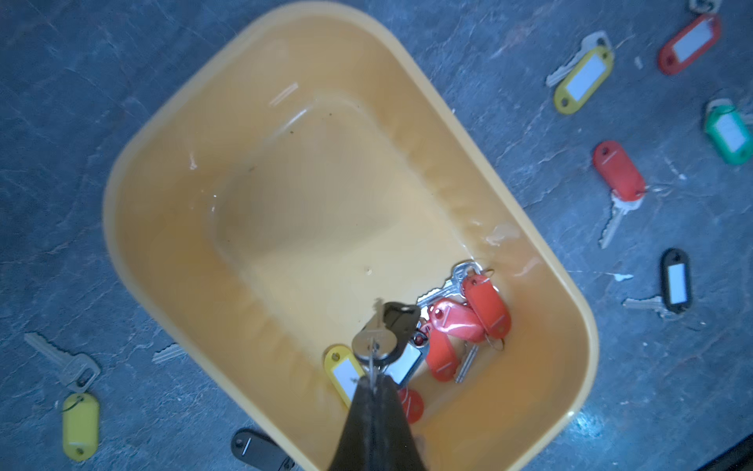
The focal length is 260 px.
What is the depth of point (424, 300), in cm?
19.6
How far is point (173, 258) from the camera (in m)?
0.14
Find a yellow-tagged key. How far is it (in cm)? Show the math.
Pixel: (592, 71)
Edge pixels: (572, 70), (595, 90)
Apparent size = √((595 − 572)² + (90 − 70)²) = 30 px
True size ≈ 2.2 cm
Depth = focal length × true size ÷ apparent size = 260 × 2.2 ÷ 30 = 19.1 cm
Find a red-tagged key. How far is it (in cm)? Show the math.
Pixel: (453, 318)
Edge pixels: (428, 309), (484, 330)
Apparent size = √((484 − 428)² + (330 − 309)²) = 60 px
True size ≈ 4.5 cm
Depth = focal length × true size ÷ apparent size = 260 × 4.5 ÷ 60 = 19.5 cm
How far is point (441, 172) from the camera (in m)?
0.18
